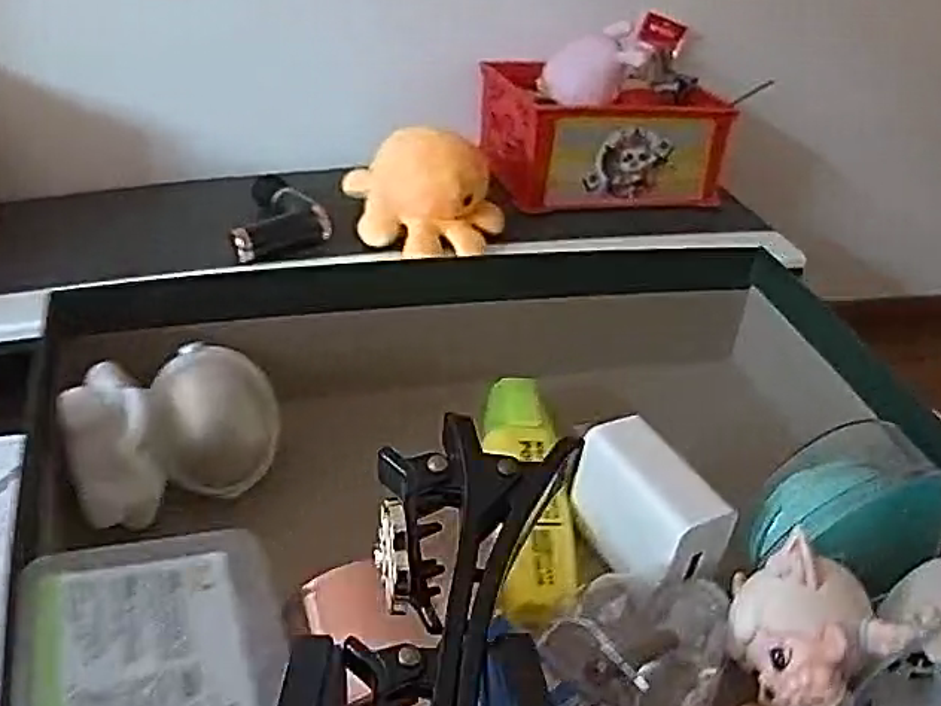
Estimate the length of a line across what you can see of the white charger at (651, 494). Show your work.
Physical span: about 3.8 cm
Opposite edges: (596, 548), (687, 460)
Apparent span = sqrt((687 - 596)^2 + (548 - 460)^2) = 127 px
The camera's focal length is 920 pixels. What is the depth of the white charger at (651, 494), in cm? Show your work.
Depth = focal length * physical span / apparent span = 920 * 3.8 / 127 = 27.5 cm
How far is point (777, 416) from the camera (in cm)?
34.8
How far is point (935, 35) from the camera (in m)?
1.442
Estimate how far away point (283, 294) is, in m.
0.315
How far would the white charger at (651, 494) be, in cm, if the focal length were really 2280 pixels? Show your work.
Depth = focal length * physical span / apparent span = 2280 * 3.8 / 127 = 68.2 cm
